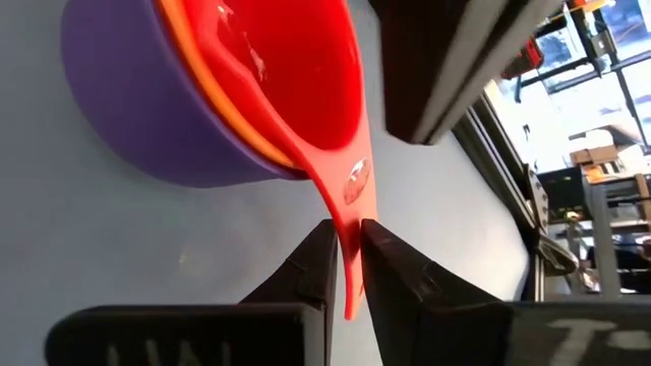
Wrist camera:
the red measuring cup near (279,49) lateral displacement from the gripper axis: 2.5 cm left
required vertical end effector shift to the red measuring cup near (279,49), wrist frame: 5.9 cm up
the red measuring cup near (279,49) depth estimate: 11.5 cm
